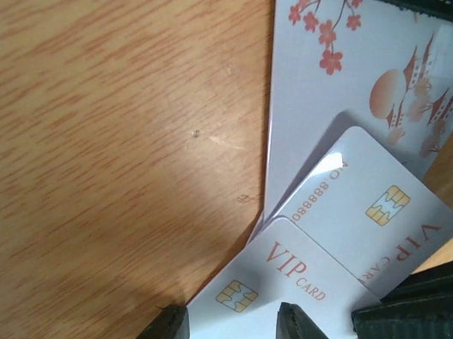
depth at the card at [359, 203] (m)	0.10
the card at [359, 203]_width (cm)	3
